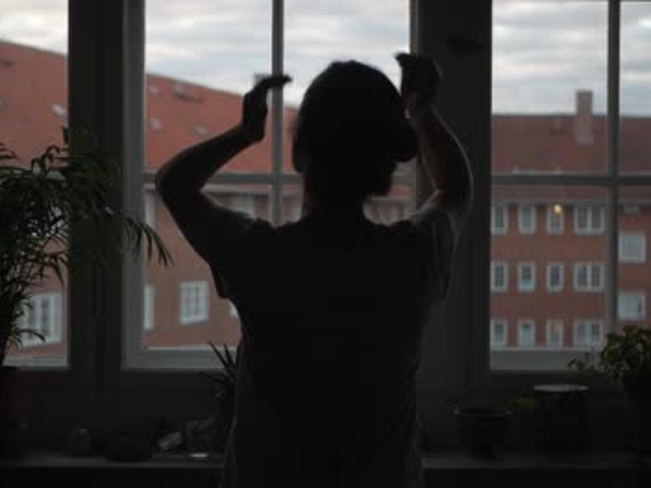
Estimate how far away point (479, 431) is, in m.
2.529
